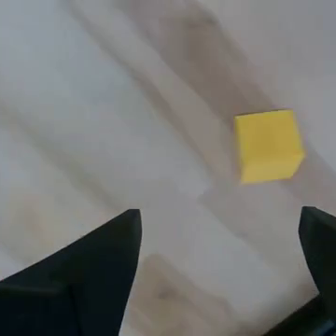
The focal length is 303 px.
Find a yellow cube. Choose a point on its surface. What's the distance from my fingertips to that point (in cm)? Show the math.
Where the fingertips would meet: at (220, 221), depth ≈ 10.9 cm
Yellow cube: at (268, 144), depth ≈ 16.7 cm
Forward = object depth − fingertip depth = 16.7 − 10.9 = 5.8 cm
Right of the fingertips ≈ 3.2 cm
Down from the fingertips ≈ -3.3 cm
Total distance = √(forward² + right² + down²) = √(5.8² + 3.2² + (-3.3)²) = 7.4 cm
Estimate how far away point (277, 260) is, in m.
0.204
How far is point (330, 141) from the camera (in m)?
0.179
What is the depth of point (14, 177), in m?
0.177
